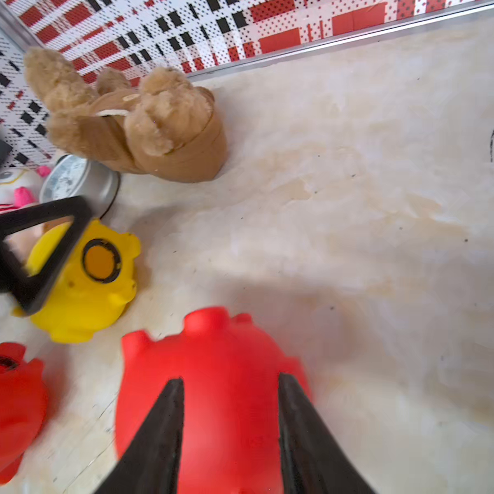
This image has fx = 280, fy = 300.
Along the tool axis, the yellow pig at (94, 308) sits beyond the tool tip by 154 mm.
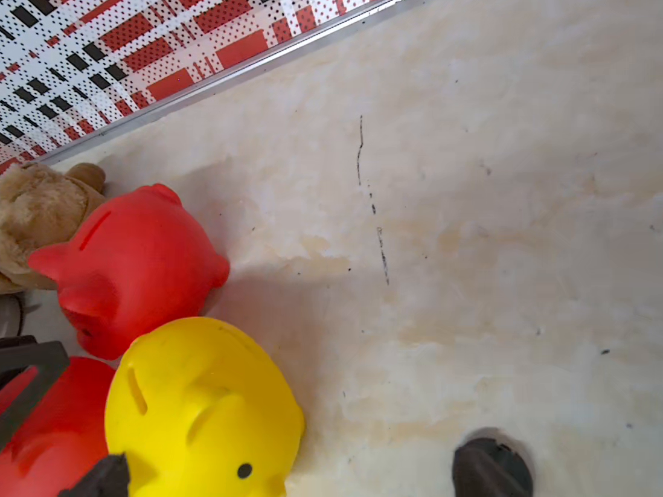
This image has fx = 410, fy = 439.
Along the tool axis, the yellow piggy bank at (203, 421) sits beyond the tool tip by 68 mm.
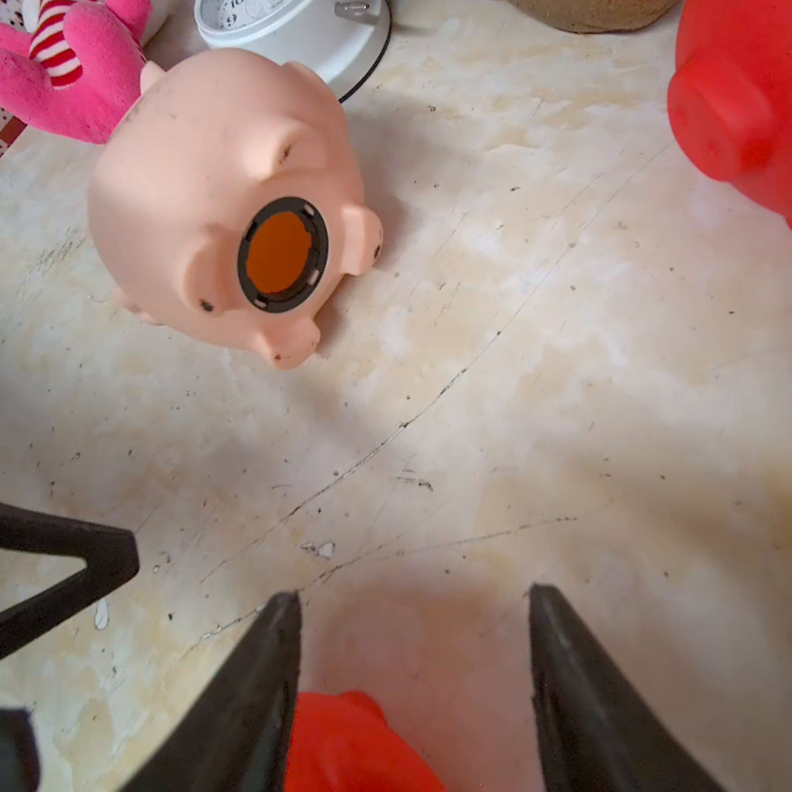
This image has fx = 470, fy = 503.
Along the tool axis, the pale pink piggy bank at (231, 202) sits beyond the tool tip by 108 mm.
